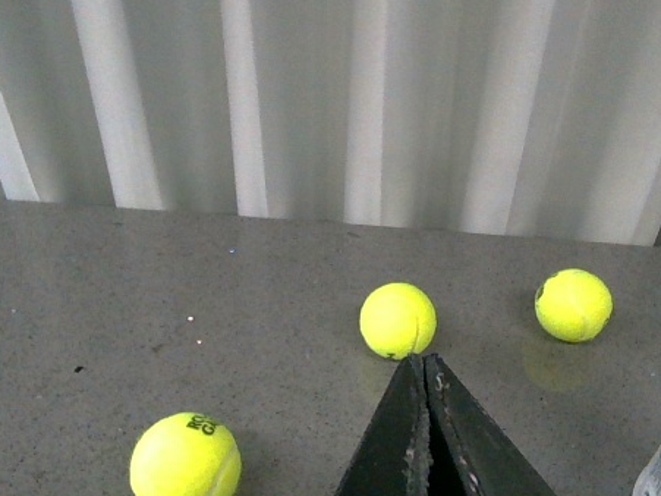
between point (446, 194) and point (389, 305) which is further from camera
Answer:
point (446, 194)
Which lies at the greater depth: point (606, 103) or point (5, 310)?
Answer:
point (606, 103)
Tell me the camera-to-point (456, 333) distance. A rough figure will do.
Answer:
56cm
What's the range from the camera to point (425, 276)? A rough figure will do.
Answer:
64cm
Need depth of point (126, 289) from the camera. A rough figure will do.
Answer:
60cm
